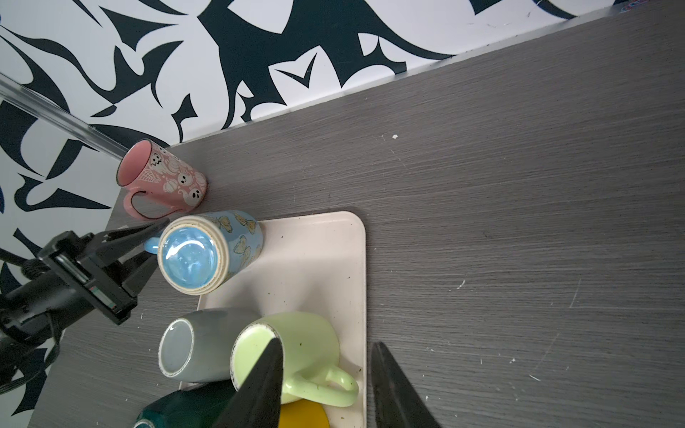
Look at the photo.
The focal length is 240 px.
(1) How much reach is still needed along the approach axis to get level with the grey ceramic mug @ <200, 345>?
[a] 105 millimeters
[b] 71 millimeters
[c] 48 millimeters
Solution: [a]
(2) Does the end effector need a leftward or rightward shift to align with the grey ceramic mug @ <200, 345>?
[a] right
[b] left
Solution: [b]
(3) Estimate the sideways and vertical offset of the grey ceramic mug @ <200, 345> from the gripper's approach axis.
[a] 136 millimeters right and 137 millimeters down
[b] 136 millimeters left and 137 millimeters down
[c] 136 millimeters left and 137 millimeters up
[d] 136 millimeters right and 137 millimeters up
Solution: [b]
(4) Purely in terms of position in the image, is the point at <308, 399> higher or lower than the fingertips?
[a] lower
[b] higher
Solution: [a]
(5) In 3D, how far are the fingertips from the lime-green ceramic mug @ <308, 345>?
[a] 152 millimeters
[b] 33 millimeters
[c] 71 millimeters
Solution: [a]
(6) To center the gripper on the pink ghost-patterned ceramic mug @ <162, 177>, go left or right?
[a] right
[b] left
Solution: [b]
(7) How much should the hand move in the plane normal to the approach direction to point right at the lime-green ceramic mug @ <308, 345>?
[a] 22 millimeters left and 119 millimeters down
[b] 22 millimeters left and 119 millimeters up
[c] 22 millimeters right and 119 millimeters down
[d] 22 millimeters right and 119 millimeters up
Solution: [a]
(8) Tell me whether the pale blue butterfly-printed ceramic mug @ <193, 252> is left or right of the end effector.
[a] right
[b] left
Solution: [b]
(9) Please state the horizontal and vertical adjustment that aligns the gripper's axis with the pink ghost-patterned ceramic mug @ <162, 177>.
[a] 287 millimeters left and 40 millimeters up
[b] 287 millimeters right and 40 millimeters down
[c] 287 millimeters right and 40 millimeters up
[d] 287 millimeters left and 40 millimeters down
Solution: [d]
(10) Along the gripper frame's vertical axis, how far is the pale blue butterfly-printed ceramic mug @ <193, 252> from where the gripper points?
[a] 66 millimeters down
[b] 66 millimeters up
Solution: [a]
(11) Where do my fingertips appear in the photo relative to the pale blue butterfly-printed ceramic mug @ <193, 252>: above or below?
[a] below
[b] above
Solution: [a]
